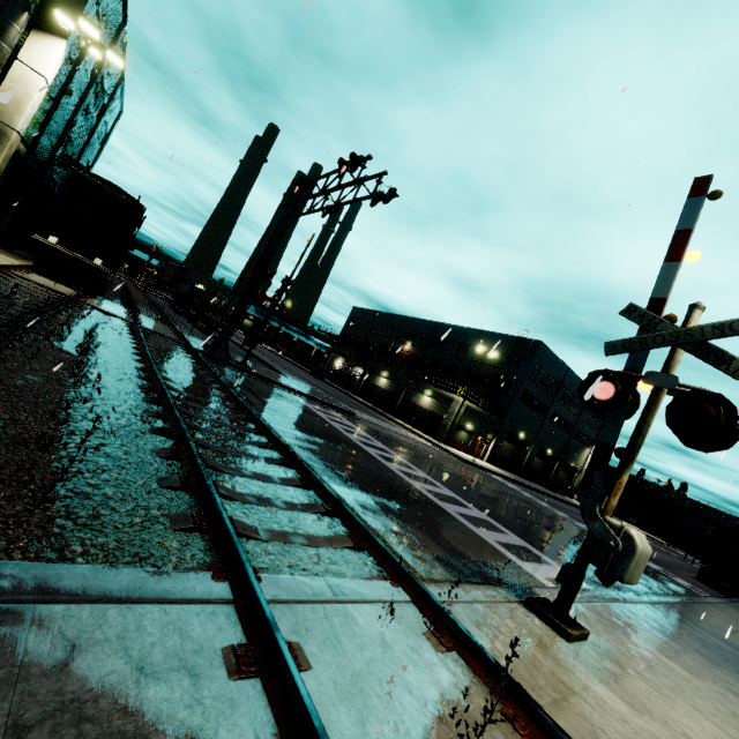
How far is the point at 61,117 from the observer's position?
20266 mm

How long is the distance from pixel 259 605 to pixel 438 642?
193 cm

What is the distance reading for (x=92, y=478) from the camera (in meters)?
3.73

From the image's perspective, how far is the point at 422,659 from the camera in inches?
125

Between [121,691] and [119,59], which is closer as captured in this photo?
[121,691]

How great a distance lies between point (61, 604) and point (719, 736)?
23.2 ft

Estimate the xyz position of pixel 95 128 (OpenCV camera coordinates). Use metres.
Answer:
(-20.87, -18.33, 28.12)

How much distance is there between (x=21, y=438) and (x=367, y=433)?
15.5 m

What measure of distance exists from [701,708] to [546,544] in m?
7.93

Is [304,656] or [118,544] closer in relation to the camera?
[304,656]

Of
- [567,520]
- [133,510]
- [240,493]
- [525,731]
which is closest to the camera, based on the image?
[525,731]

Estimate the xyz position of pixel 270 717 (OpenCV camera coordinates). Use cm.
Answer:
(-56, 196, 208)

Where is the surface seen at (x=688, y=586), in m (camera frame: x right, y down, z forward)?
(17.79, 12.07, 20.59)

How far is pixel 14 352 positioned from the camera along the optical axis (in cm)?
599

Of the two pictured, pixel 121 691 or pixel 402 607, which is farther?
pixel 402 607

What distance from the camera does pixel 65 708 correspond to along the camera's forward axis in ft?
5.50

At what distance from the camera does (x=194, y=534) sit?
3469mm

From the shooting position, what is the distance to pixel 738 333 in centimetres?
502

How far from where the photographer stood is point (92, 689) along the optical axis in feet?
5.90

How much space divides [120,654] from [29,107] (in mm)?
21972

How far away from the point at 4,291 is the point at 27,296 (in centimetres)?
74

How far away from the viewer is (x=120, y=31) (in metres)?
21.9

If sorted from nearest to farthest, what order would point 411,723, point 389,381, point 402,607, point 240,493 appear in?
point 411,723
point 402,607
point 240,493
point 389,381
